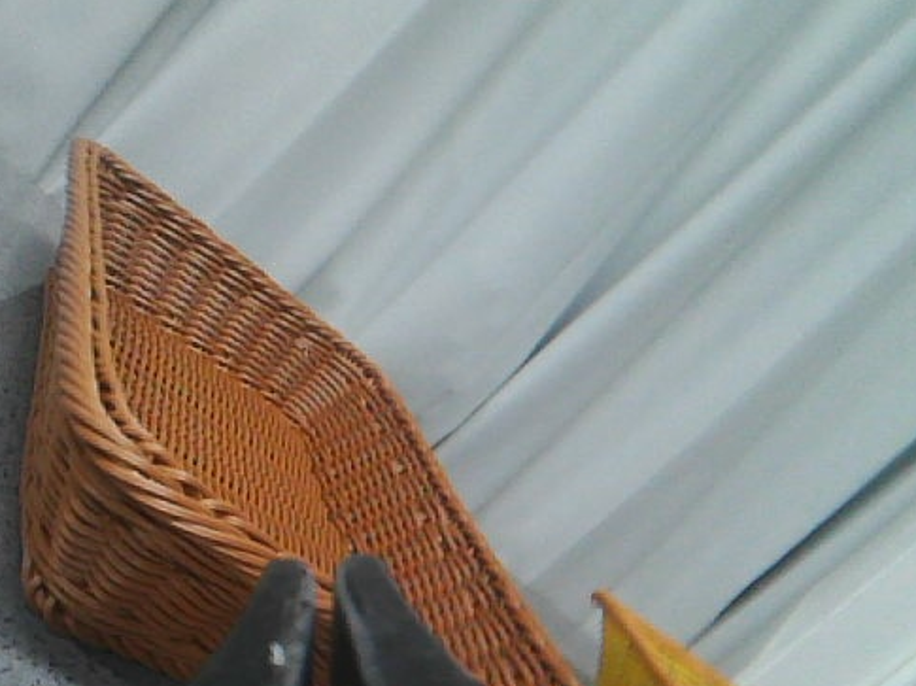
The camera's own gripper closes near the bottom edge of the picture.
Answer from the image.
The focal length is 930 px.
Horizontal alignment with the brown wicker basket located at <210, 499> requires moving which way, left or right?
Answer: left
How far back from the lens is the brown wicker basket located at <210, 499> in m? Roughly is fine. Number only.
Answer: 0.23
